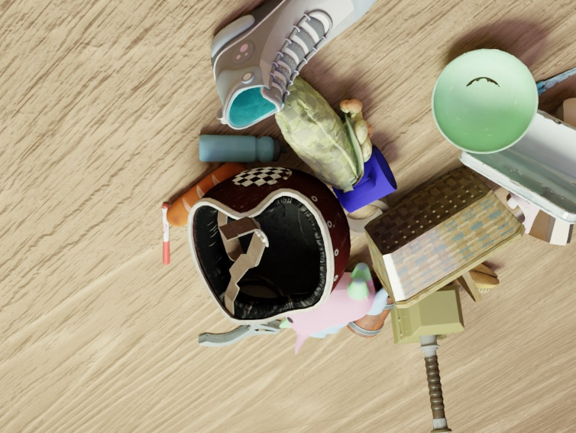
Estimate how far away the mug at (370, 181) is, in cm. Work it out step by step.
Opposite edges: (335, 196), (389, 166)
Physical size across the view ≈ 9.6 cm
Size in the image = √((389 − 335)² + (196 − 166)²) = 62 px
Focal length ≈ 700 px
Depth = focal length × physical size / size in the image = 700 × 9.6 / 62 = 108.4 cm
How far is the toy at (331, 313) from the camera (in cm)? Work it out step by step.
Opposite edges: (295, 353), (384, 289)
Physical size across the view ≈ 20.2 cm
Size in the image = √((384 − 295)² + (353 − 289)²) = 110 px
Depth = focal length × physical size / size in the image = 700 × 20.2 / 110 = 128.5 cm
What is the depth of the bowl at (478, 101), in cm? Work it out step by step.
Opposite edges: (432, 101), (538, 101)
Physical size across the view ≈ 15.7 cm
Size in the image = 538 − 432 = 106 px
Depth = focal length × physical size / size in the image = 700 × 15.7 / 106 = 103.7 cm
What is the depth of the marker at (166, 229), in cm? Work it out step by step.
Opposite edges: (165, 201), (166, 265)
Physical size across the view ≈ 10.7 cm
Size in the image = √((166 − 165)² + (265 − 201)²) = 64 px
Depth = focal length × physical size / size in the image = 700 × 10.7 / 64 = 117.0 cm
